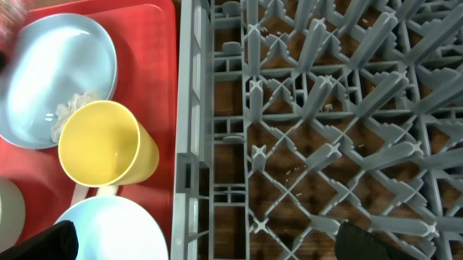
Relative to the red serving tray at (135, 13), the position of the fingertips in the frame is lower.
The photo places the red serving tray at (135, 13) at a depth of 362 millimeters.
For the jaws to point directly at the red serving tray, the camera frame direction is up.
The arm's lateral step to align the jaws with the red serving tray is 97 millimeters to the left.
